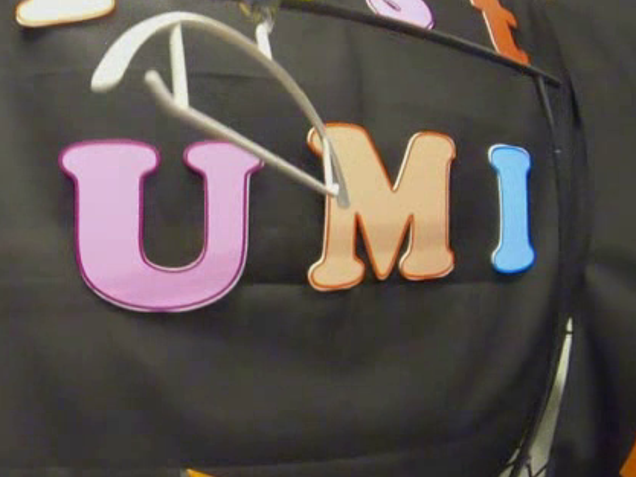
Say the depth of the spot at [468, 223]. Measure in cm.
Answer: 93.5 cm.
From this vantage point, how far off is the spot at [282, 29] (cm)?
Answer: 78.4 cm.
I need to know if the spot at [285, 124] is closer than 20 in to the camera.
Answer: No.
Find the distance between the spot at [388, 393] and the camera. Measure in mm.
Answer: 856 mm.
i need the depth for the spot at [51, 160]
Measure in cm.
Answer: 60.1 cm.
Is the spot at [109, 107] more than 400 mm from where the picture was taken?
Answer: Yes.
